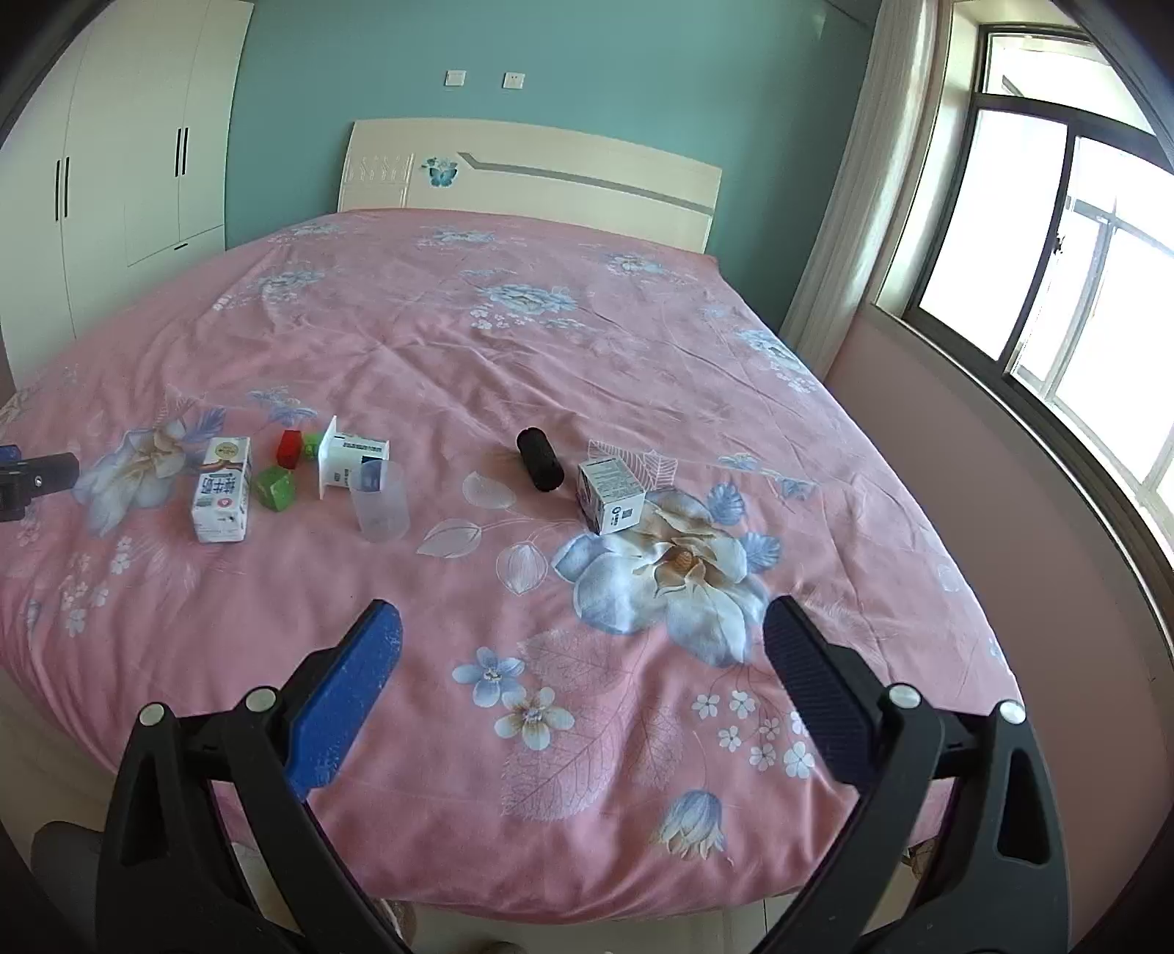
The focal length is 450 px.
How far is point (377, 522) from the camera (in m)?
0.366
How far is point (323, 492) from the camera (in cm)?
38.3
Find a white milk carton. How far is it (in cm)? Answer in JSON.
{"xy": [221, 499], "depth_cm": 29.8}
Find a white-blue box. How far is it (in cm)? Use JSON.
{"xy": [351, 460], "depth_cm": 37.3}
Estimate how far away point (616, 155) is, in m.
1.645
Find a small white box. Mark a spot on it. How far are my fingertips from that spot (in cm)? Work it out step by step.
Where the fingertips would meet: at (586, 605), depth ≈ 12.9 cm
Small white box: at (610, 497), depth ≈ 39.8 cm
Ahead = object depth - fingertip depth = 39.8 - 12.9 = 26.9 cm
Right of the fingertips ≈ 2.4 cm
Down from the fingertips ≈ -2.2 cm
Straight-line distance = sqrt(ahead^2 + right^2 + down^2) = sqrt(26.9^2 + 2.4^2 + (-2.2)^2) = 27.1 cm
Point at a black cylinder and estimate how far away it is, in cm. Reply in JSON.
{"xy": [541, 457], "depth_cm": 45.1}
